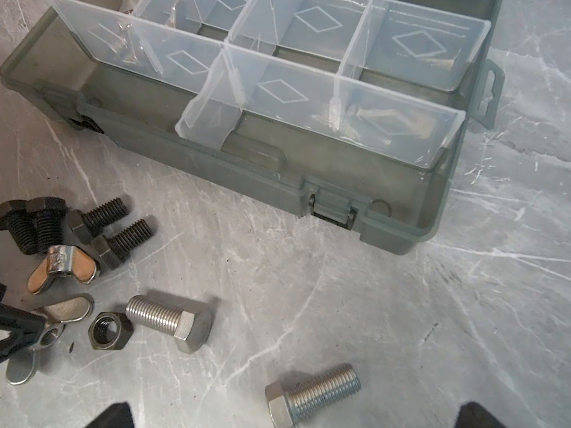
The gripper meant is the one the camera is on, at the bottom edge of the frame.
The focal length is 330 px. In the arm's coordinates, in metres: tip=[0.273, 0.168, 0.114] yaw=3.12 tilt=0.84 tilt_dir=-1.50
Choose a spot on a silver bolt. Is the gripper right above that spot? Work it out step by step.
Silver bolt: pixel (314, 394)
Spot straight below the gripper: (305, 396)
Gap right in the image ~ 0.004 m
Gap up in the image ~ 0.001 m
Image right, in the arm's axes = (cos(yaw), sin(yaw)) = (cos(3.12), sin(3.12)) = (-1.000, 0.022)
Image up, in the arm's axes = (-sin(yaw), cos(yaw)) = (-0.022, -1.000)
Move = gap right * image right + gap up * image up = 0.004 * (-1.000, 0.022) + 0.001 * (-0.022, -1.000) = (-0.004, -0.001) m
Target = tip + move = (0.273, 0.168) + (-0.004, -0.001) = (0.269, 0.167) m
Length of the move = sqrt((-0.004)**2 + (-0.001)**2) = 0.004 m
Lined up (within 0.02 m)? 0.004 < 0.02, so yes
